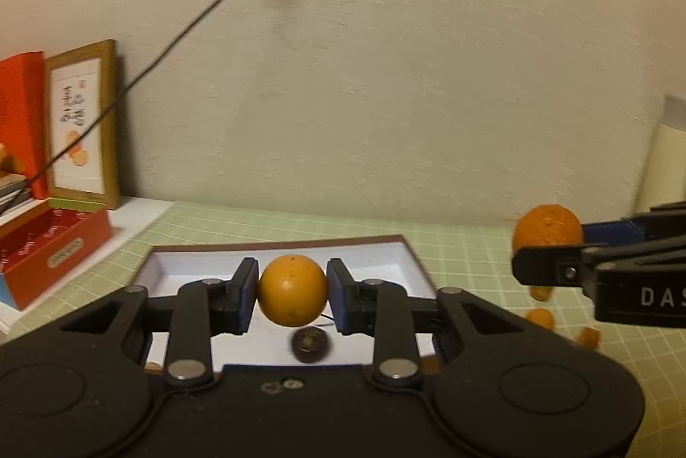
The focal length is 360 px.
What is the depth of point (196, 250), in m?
0.444
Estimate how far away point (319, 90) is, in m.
0.573
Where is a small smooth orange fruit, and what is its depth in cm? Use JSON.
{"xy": [292, 290], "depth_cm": 13.7}
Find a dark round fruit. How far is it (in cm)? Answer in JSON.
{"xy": [309, 344], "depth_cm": 30.4}
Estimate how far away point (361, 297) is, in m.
0.111
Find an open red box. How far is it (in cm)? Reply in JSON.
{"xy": [37, 253], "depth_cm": 39.1}
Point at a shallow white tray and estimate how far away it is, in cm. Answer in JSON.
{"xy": [186, 263], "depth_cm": 44.8}
